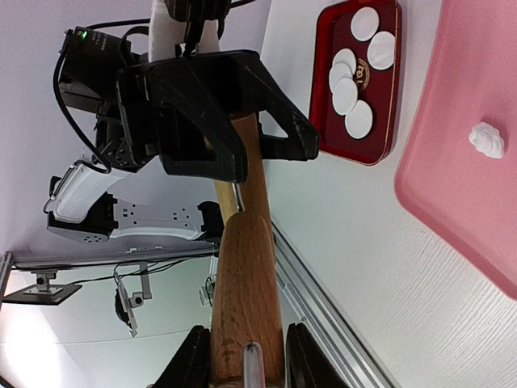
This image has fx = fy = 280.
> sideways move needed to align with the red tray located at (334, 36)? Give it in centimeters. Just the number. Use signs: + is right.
13.2
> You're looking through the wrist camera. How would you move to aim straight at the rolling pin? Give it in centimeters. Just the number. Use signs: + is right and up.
-0.4, 1.6
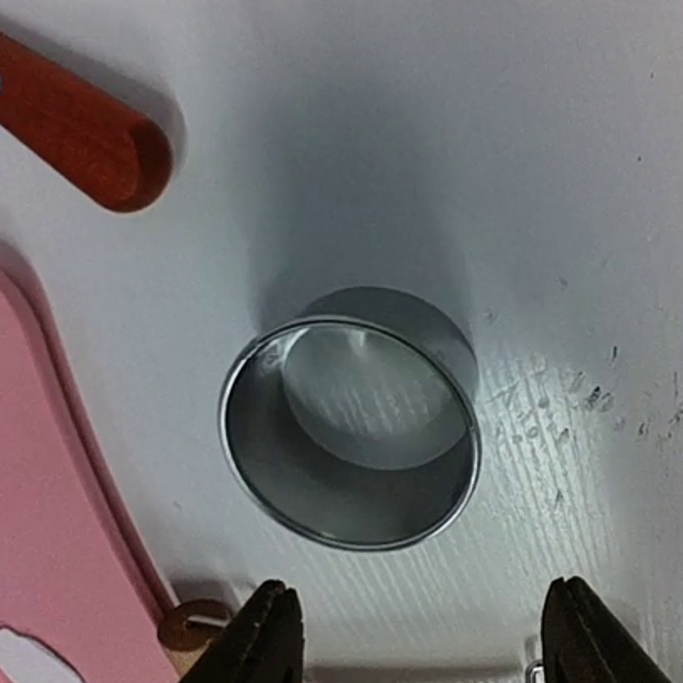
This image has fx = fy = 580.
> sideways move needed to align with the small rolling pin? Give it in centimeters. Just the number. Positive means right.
-8.9
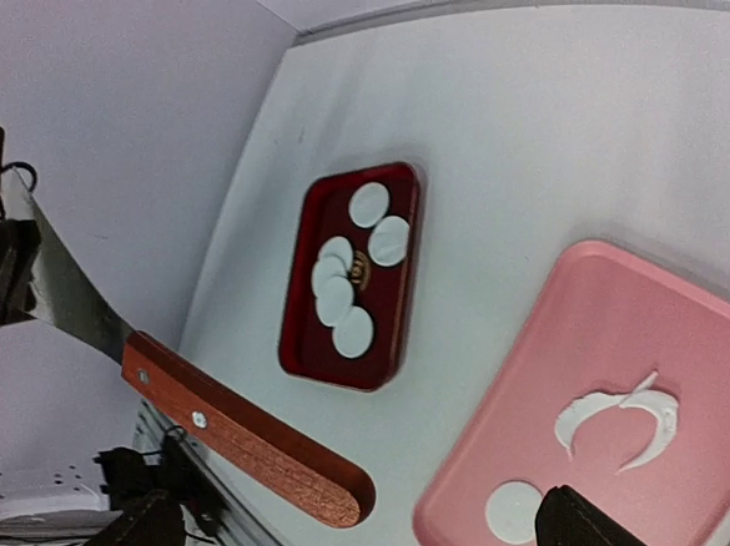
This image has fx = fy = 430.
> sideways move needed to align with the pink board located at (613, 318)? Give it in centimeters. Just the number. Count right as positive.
19.1
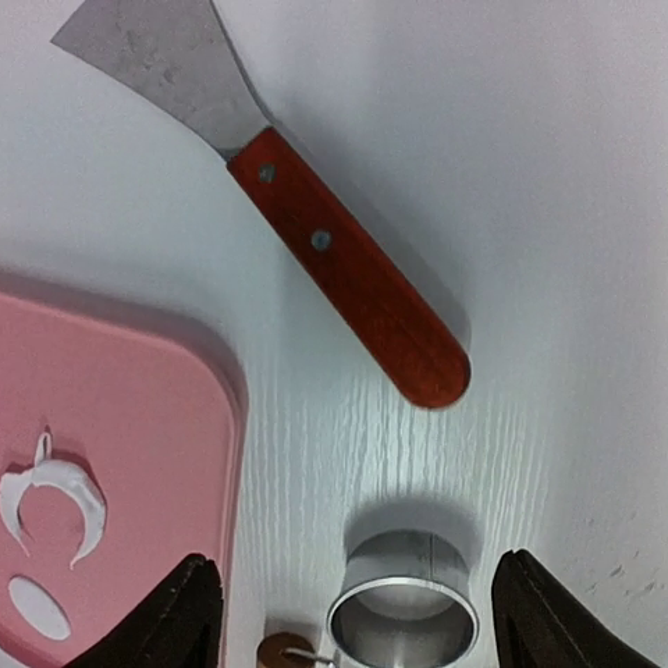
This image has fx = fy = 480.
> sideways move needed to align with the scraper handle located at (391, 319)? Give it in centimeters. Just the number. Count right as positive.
0.8
